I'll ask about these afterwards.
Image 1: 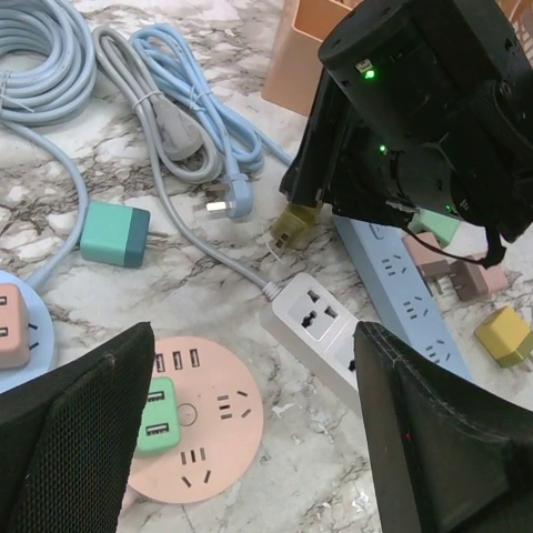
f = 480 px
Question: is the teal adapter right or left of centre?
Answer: Left

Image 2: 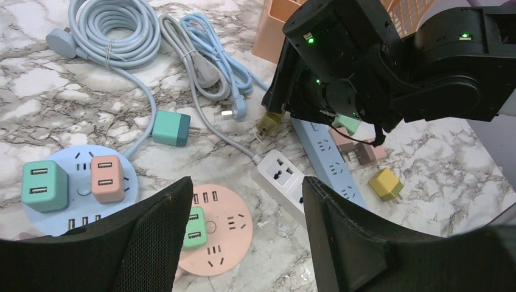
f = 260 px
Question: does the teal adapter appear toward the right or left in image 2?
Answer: Left

